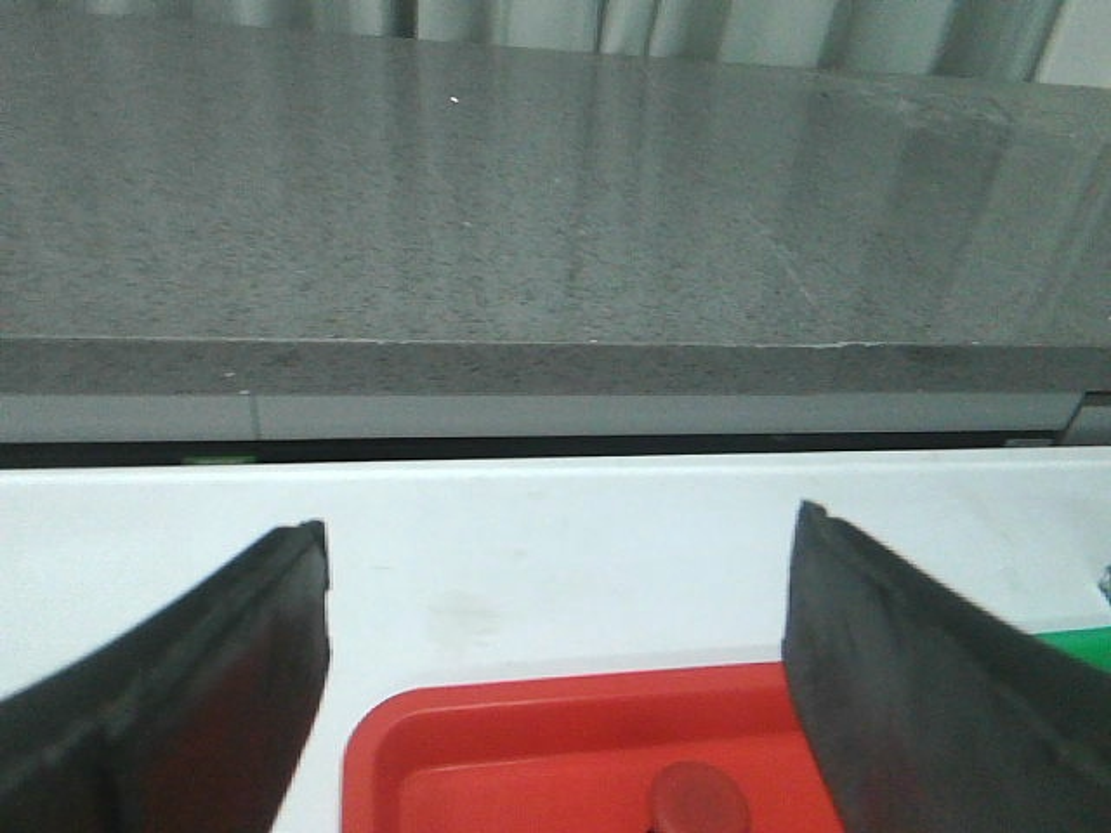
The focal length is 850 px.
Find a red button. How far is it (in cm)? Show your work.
Position in the image: (691, 799)
Opposite edges: (650, 797), (743, 797)
Apparent size = 743 - 650 = 93 px
Actual size ~ 3.6 cm
Depth = focal length * actual size / apparent size = 850 * 3.6 / 93 = 32.9 cm
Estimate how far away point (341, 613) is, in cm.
46.8
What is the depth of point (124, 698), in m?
0.069
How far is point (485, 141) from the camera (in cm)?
79.2
